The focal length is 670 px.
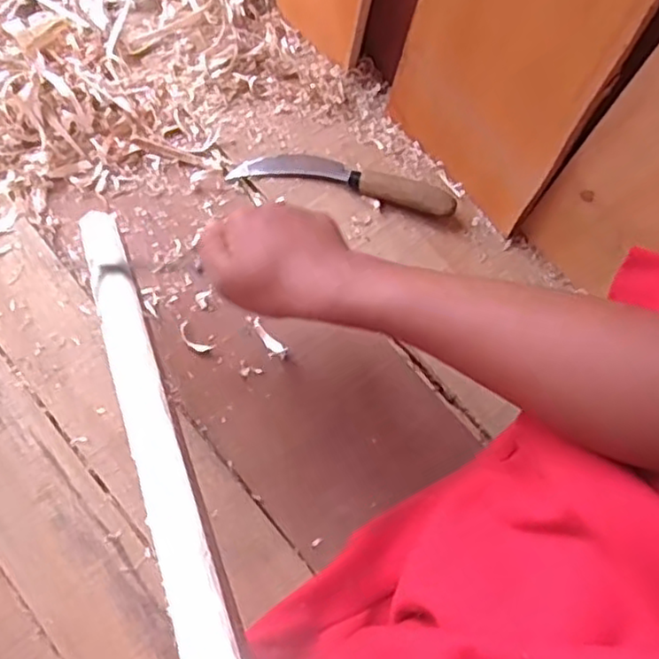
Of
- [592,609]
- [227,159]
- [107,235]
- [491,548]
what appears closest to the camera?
[592,609]

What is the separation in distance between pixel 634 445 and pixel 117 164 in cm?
49.0

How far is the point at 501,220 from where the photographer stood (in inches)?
24.61

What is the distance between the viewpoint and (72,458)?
52.4 centimetres

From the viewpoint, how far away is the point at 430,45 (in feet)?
1.815

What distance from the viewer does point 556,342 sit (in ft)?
1.294

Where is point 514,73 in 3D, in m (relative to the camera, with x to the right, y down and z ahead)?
(0.136, -0.190, 0.504)

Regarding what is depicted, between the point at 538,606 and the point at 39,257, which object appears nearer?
the point at 538,606

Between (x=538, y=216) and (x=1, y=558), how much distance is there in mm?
522

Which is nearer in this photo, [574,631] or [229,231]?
[574,631]

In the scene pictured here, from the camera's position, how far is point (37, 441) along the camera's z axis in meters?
0.526

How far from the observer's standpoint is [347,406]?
569 millimetres

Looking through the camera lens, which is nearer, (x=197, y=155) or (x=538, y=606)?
(x=538, y=606)

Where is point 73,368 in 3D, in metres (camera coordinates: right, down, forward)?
(-0.214, 0.033, 0.548)

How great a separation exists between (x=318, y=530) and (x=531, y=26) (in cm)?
40.1

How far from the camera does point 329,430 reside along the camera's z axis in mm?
562

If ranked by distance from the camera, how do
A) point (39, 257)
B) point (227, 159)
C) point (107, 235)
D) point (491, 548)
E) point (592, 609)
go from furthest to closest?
1. point (227, 159)
2. point (39, 257)
3. point (107, 235)
4. point (491, 548)
5. point (592, 609)

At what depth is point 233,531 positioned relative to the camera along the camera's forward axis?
1.685 feet

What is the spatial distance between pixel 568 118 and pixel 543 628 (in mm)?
347

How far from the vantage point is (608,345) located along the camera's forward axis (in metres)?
0.380

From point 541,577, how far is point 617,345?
0.153 metres

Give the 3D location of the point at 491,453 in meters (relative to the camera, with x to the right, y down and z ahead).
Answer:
(0.115, 0.089, 0.480)

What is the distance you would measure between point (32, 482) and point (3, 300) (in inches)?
6.32
